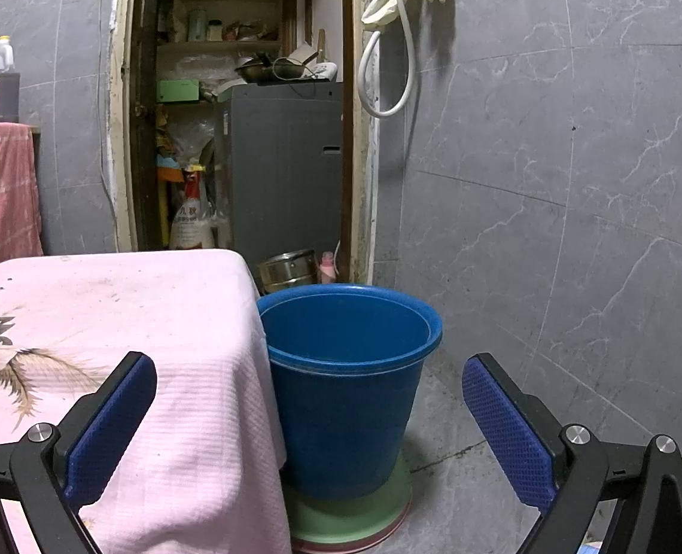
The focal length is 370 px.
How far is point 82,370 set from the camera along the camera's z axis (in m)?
0.235

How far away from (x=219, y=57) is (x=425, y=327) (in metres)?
2.082

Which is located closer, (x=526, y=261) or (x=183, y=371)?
(x=183, y=371)

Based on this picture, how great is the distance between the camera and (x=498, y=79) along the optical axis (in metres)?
0.670

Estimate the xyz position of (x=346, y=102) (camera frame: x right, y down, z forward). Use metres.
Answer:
(0.027, -0.563, 1.100)

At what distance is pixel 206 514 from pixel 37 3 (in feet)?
3.935

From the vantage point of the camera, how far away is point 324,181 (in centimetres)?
144.7

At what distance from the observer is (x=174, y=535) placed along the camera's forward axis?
0.179 meters

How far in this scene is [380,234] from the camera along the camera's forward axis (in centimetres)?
117.0

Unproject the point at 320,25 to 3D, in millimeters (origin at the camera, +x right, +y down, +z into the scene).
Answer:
(-78, -1345, 1641)

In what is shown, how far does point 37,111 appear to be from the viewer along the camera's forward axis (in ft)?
2.136

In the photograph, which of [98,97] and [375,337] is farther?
[98,97]

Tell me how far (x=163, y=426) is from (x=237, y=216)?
119.9 centimetres

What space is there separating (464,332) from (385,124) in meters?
0.644

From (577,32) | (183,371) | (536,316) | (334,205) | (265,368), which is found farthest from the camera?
(334,205)

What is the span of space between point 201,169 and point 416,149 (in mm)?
1373

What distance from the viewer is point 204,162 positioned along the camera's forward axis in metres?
1.791

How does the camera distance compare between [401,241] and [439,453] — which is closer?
[439,453]

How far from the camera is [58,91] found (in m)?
0.659

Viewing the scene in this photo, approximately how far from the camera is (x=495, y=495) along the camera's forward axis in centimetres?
65.5

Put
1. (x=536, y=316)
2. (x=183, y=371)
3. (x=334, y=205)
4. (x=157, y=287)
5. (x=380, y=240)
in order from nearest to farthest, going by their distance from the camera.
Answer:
1. (x=183, y=371)
2. (x=157, y=287)
3. (x=536, y=316)
4. (x=380, y=240)
5. (x=334, y=205)

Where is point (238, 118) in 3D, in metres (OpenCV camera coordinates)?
(-0.369, -0.577, 1.217)

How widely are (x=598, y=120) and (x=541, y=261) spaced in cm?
29.8
